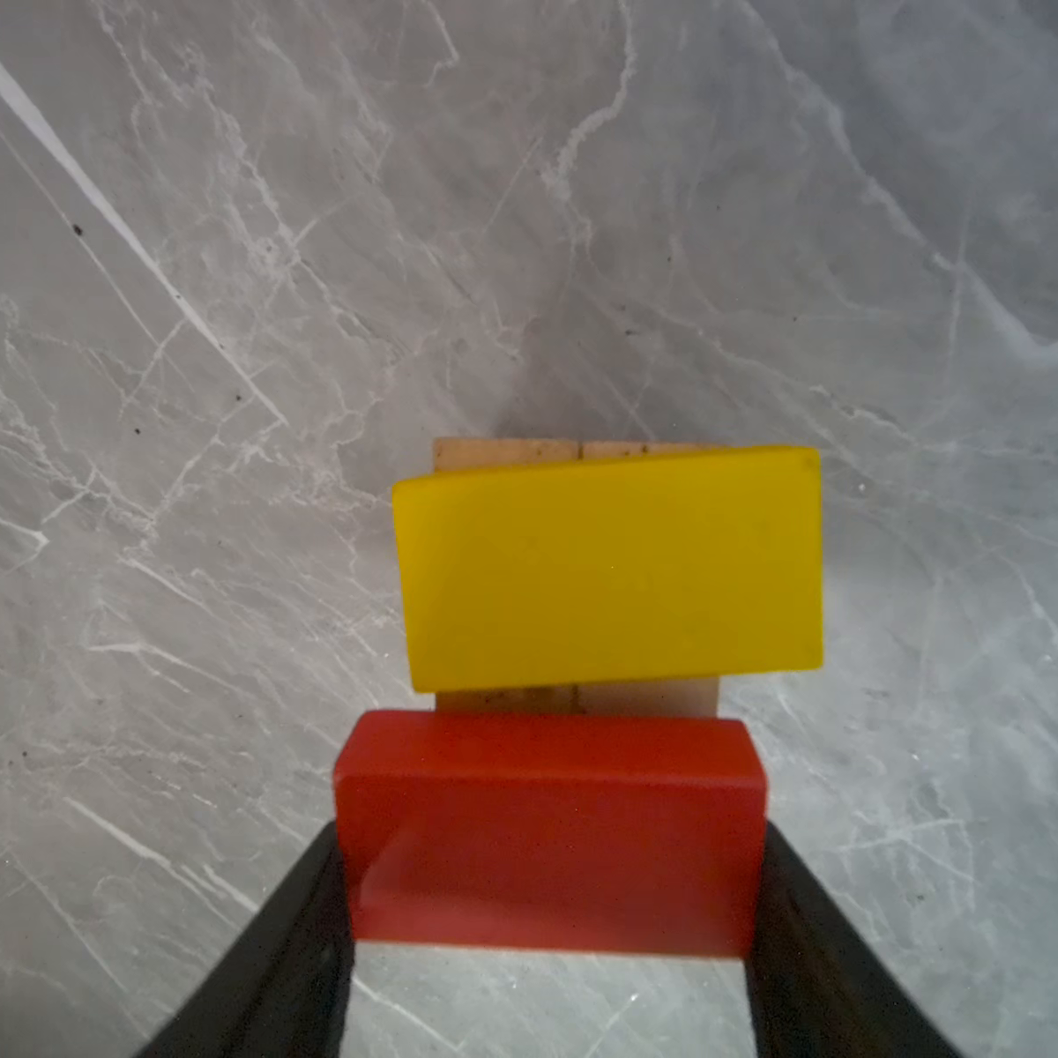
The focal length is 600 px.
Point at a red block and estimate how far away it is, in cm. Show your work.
Pixel: (525, 831)
Edge pixels: (337, 825), (763, 839)
Size in pixels = sqrt((763 - 337)^2 + (839 - 825)^2) = 426 px
Actual size: about 6.1 cm
Depth = focal length * actual size / size in pixels = 600 * 6.1 / 426 = 8.6 cm
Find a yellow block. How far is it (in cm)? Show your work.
Pixel: (583, 570)
Edge pixels: (403, 587), (820, 554)
Size in pixels = sqrt((820 - 403)^2 + (587 - 554)^2) = 418 px
Actual size: about 5.9 cm
Depth = focal length * actual size / size in pixels = 600 * 5.9 / 418 = 8.5 cm
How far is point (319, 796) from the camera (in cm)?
15.7
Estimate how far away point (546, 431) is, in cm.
14.2
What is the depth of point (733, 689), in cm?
14.8
